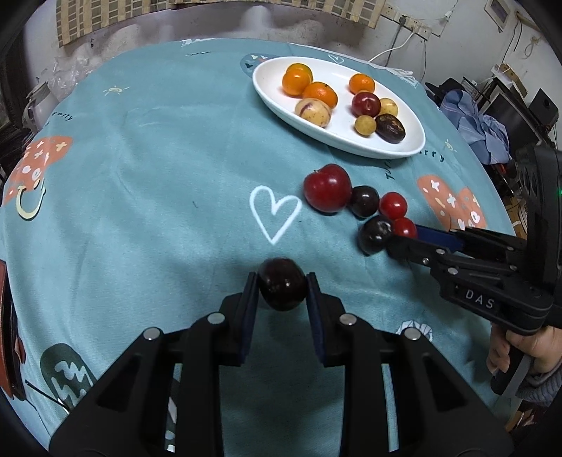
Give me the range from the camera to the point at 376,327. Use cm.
14.1 cm

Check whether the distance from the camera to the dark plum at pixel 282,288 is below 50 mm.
no

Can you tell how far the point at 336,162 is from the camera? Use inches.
8.4 in

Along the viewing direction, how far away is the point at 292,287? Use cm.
10.7 cm

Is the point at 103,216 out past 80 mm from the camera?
yes

